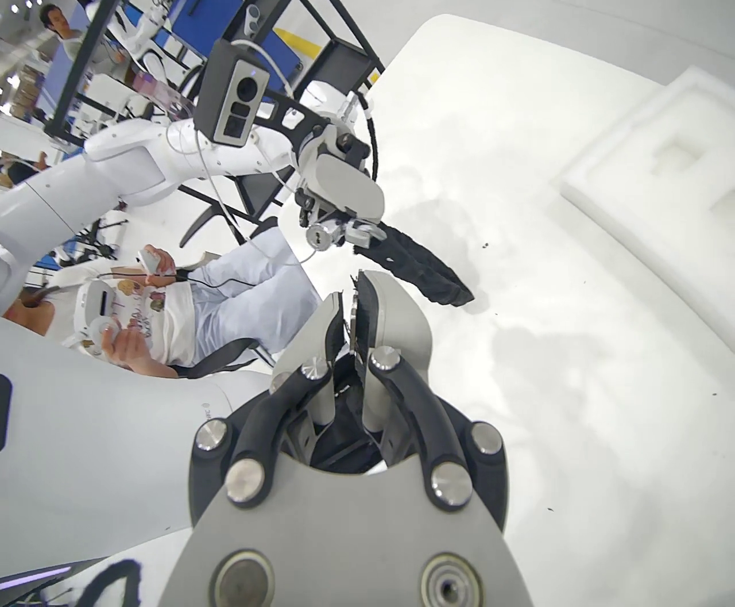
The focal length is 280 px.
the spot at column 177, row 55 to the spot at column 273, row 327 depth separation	77.2 in
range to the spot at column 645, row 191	11.2 in
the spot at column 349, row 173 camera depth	7.7 in
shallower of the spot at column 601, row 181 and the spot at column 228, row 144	The spot at column 228, row 144
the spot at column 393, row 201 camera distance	20.9 in
